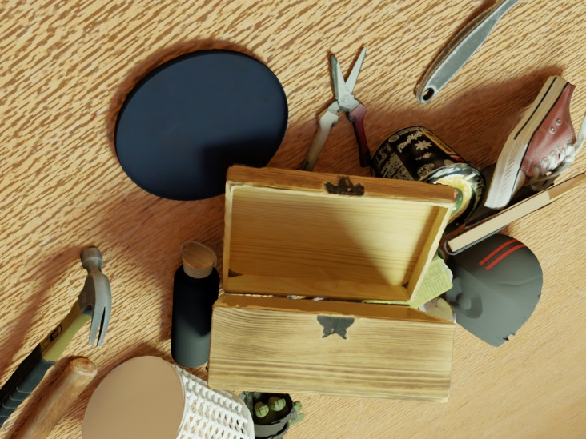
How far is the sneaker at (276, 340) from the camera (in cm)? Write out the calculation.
Edge pixels: (210, 340), (346, 340)
Actual size across the view ≈ 21.3 cm
Size in pixels = 346 - 210 = 136 px
Focal length ≈ 730 px
Depth = focal length · actual size / size in pixels = 730 · 21.3 / 136 = 114.3 cm
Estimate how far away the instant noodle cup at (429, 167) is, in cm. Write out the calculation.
Edge pixels: (385, 139), (474, 210)
Actual size across the view ≈ 15.4 cm
Size in pixels = √((474 - 385)² + (210 - 139)²) = 114 px
Depth = focal length · actual size / size in pixels = 730 · 15.4 / 114 = 98.6 cm
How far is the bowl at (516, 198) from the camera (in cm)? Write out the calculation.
Edge pixels: (463, 220), (551, 180)
Actual size across the view ≈ 14.5 cm
Size in pixels = √((551 - 463)² + (220 - 180)²) = 97 px
Depth = focal length · actual size / size in pixels = 730 · 14.5 / 97 = 109.1 cm
